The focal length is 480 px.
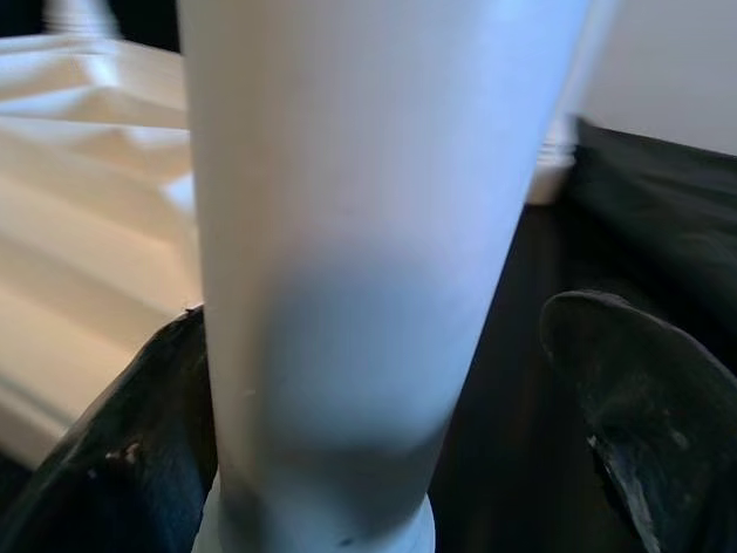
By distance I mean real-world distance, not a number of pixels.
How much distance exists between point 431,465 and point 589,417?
1.18 inches

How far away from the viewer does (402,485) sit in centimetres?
7.1

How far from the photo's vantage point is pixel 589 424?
0.274 ft

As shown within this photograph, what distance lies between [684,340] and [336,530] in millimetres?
60

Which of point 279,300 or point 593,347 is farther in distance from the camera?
point 593,347

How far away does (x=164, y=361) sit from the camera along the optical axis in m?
0.065

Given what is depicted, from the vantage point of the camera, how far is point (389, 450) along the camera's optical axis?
0.211 feet

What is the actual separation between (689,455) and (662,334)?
1.9cm

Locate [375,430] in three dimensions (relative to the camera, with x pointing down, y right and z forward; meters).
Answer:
(0.020, 0.001, 0.062)

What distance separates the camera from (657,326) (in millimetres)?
75

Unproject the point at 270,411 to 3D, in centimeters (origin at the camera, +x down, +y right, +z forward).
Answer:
(1.7, -1.3, 6.1)

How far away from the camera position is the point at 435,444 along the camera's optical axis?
0.236 ft

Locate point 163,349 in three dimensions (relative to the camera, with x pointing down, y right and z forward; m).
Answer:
(0.010, -0.029, 0.067)

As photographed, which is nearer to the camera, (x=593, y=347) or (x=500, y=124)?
(x=500, y=124)

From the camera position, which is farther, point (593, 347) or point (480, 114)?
point (593, 347)

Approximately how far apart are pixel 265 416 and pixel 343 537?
2.8 centimetres

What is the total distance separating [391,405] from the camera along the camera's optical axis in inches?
2.37

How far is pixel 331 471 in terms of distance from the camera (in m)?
0.064

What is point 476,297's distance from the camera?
0.060 meters

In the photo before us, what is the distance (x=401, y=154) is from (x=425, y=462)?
0.159ft
